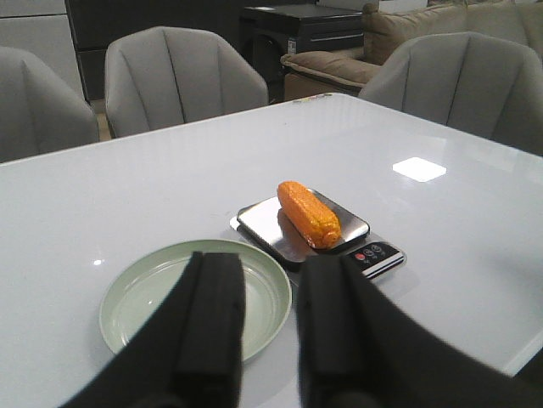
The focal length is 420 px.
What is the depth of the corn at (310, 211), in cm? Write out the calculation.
Actual size ≈ 4.4 cm
Opposite edges: (294, 225), (322, 202)
Size in the image = √((322 − 294)² + (225 − 202)²) = 36 px
Distance = focal length × actual size ÷ size in the image = 420 × 4.4 ÷ 36 = 51.3 cm
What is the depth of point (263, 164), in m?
0.786
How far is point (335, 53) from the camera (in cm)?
216.1
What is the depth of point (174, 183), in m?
0.721
